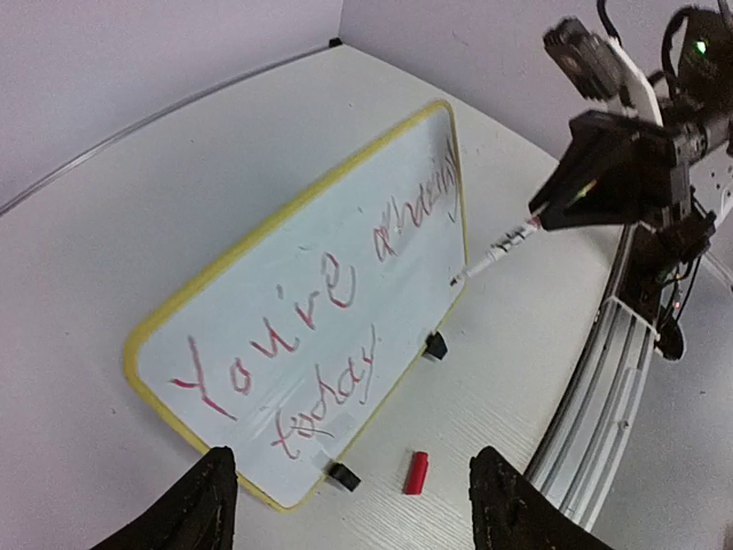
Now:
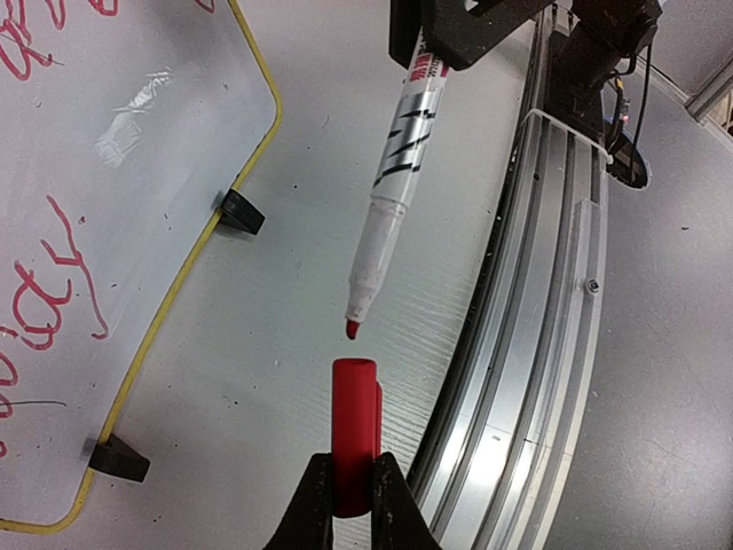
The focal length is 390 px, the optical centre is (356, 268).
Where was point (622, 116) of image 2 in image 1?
[674, 303]
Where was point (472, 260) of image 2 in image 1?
[555, 397]
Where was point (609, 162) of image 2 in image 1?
[657, 339]
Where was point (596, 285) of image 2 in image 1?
[627, 424]
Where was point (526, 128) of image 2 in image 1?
[604, 310]
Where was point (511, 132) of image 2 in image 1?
[594, 311]
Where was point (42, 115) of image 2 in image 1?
[383, 282]
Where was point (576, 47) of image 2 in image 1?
[651, 248]
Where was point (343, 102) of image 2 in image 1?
[493, 276]
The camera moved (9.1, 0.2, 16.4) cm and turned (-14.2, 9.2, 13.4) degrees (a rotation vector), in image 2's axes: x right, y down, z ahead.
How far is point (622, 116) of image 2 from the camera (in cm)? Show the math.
Same point in image 1: (674, 303)
Lens distortion: too large to triangulate
Depth ≈ 34.8 cm
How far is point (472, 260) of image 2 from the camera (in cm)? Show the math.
Same point in image 1: (555, 397)
Lens distortion: too large to triangulate
Depth ≈ 26.4 cm
